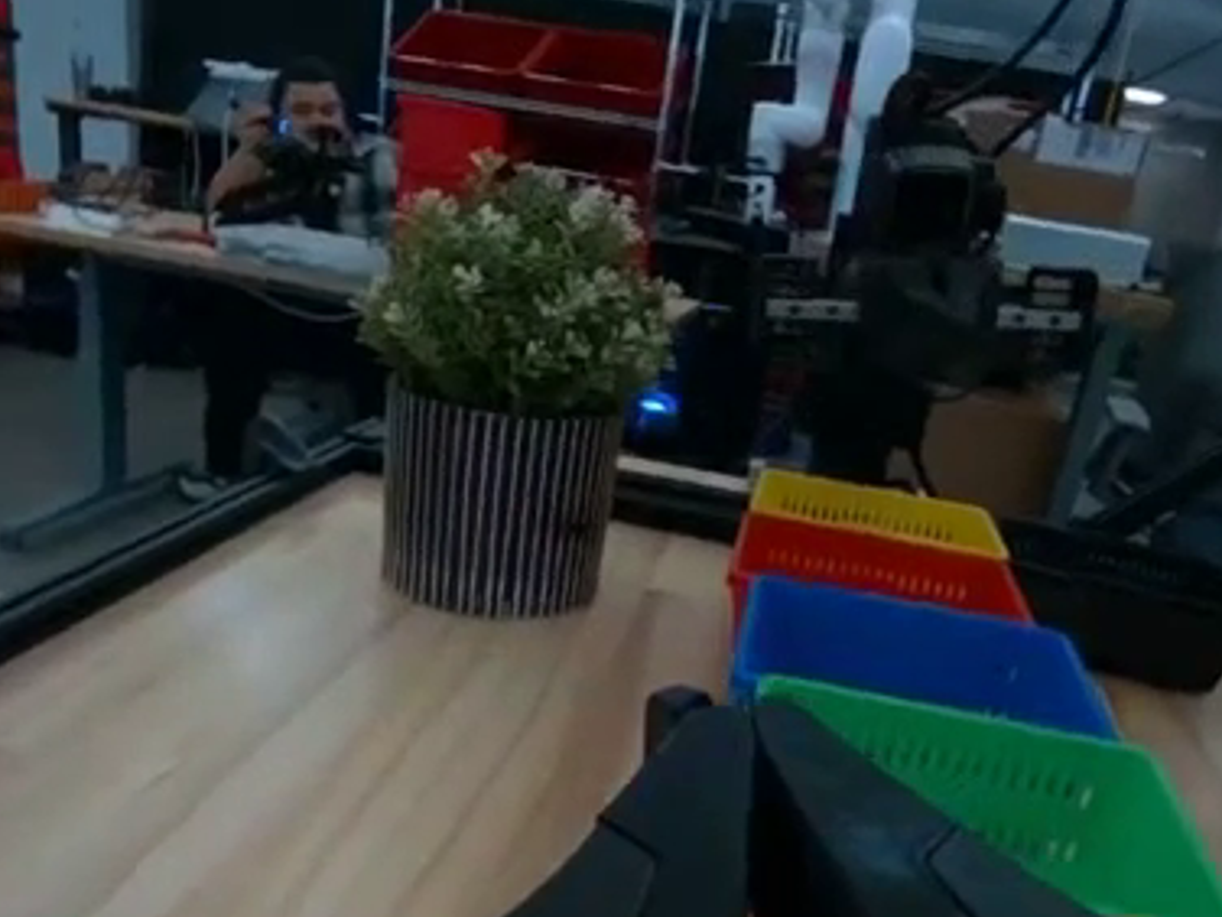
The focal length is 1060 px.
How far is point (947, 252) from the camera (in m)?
0.59
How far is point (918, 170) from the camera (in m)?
0.57
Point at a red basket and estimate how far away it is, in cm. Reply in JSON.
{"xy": [791, 547], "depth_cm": 64.7}
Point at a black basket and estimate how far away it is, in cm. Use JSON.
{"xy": [1158, 612], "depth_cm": 67.1}
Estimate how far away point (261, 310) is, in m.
2.82
